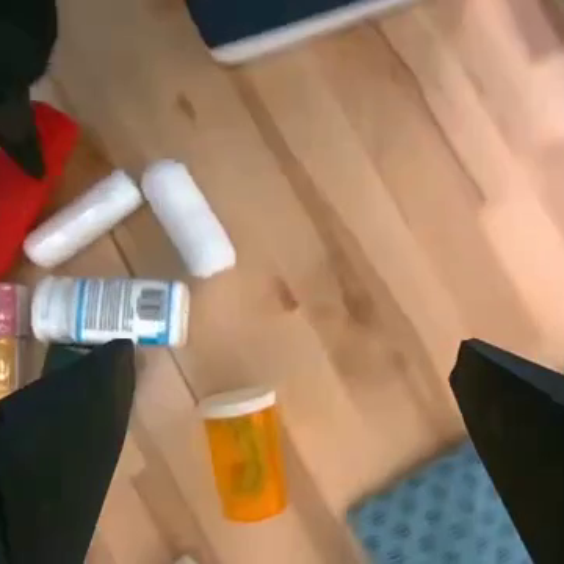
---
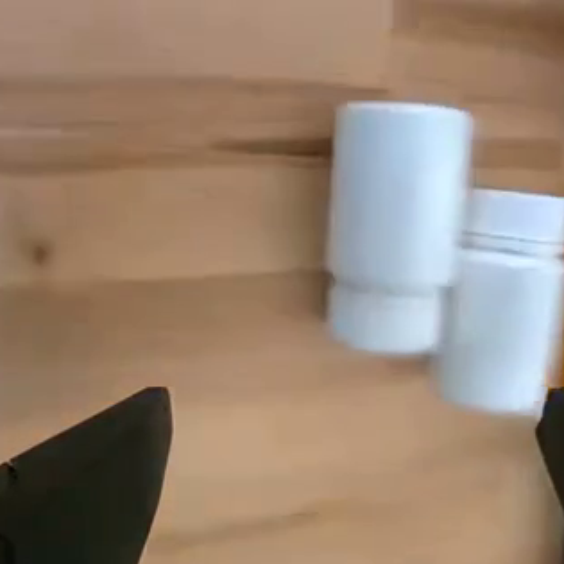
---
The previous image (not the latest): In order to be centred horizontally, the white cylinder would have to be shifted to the right.
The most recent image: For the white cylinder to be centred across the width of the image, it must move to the left.
